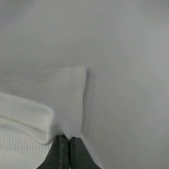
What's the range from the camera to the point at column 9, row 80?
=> I'd estimate 353 mm.
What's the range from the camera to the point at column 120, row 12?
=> I'd estimate 358 mm.
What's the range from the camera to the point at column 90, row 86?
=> I'd estimate 327 mm.
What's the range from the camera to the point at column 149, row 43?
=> I'd estimate 332 mm.
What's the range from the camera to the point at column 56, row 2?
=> I'd estimate 388 mm.
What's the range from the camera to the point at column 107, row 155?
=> I'd estimate 291 mm.
